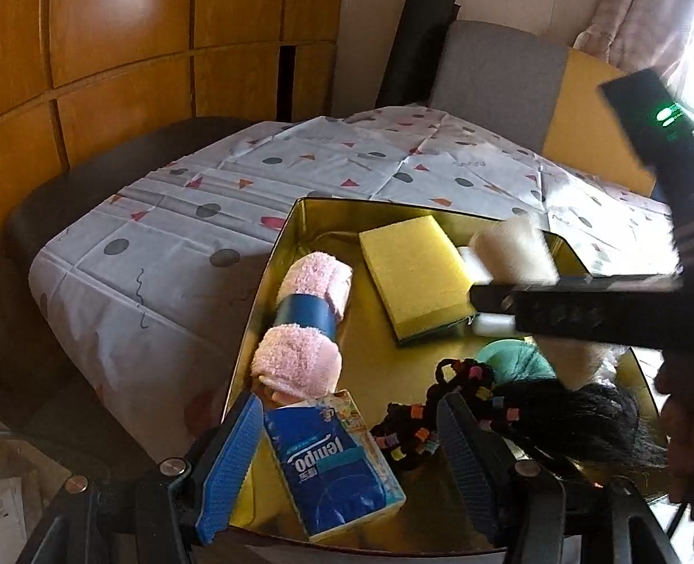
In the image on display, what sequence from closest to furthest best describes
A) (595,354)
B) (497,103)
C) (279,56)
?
1. (595,354)
2. (497,103)
3. (279,56)

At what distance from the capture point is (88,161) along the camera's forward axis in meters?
0.535

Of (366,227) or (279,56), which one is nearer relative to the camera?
(366,227)

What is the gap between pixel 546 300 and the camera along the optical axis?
0.112 m

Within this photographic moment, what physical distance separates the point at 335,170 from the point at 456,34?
2.655 feet

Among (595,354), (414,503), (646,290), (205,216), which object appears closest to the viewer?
(646,290)

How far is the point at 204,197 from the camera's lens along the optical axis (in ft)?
1.335

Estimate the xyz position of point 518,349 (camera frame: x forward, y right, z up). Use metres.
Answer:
(0.220, 0.120, -0.046)

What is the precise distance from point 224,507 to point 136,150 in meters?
0.695

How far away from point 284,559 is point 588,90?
1187 millimetres

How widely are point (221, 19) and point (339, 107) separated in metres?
0.773

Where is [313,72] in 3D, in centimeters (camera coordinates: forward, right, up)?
(117.4, -12.8, 81.1)

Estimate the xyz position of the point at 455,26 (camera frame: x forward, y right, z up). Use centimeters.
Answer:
(85.2, 33.8, 81.9)

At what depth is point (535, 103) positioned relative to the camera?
823mm

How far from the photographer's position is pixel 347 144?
0.584 m

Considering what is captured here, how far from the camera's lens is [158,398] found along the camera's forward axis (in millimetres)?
206

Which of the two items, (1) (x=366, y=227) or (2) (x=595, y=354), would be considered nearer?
(2) (x=595, y=354)

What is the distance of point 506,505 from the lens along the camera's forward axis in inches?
2.37

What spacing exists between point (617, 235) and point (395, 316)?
1.772 ft

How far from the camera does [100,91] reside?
1.726ft

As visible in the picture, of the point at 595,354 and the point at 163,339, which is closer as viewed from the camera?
the point at 595,354

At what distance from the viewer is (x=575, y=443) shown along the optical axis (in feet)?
0.438

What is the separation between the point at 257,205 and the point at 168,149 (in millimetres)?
317
